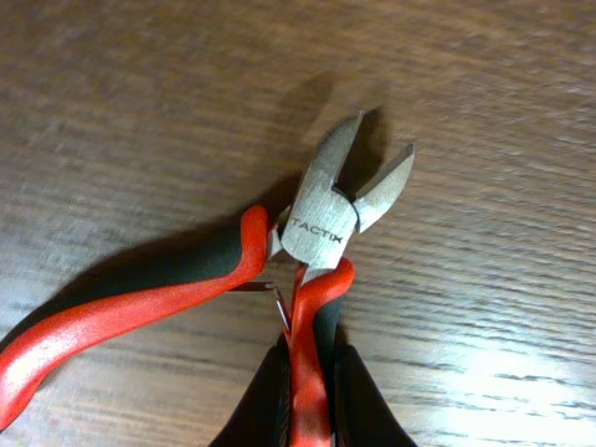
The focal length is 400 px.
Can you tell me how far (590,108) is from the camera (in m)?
0.076

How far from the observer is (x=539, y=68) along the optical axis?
0.243ft

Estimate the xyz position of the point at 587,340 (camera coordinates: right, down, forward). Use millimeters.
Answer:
(70, 28, 93)

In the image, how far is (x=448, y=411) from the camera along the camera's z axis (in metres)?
0.101

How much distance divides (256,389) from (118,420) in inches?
2.18

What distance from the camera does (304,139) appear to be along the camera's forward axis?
0.080 meters

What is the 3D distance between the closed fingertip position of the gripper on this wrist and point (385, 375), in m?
0.019

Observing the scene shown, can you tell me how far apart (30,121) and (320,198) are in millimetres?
59

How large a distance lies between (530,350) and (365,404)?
0.179 feet

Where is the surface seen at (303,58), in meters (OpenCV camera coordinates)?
(0.001, -0.031, 0.075)

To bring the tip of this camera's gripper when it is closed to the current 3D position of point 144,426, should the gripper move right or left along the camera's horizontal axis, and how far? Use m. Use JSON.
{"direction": "left", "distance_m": 0.043}

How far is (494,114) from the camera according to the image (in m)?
0.077

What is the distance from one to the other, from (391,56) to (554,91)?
33 mm

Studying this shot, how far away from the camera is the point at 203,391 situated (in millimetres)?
101

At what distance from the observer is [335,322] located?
0.087 metres

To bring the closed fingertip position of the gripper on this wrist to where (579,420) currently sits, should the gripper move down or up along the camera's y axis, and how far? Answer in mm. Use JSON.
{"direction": "down", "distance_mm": 18}

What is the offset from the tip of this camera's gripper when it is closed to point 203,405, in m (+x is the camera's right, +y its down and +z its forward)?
(-0.028, 0.012, 0.008)

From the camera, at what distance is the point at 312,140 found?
0.080 meters

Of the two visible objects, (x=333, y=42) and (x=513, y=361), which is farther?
(x=513, y=361)

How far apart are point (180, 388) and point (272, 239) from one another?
0.157ft

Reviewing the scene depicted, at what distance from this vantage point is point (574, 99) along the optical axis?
0.248 feet

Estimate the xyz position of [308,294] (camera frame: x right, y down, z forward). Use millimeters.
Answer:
(2, 15, 84)

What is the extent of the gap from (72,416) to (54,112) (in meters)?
0.076
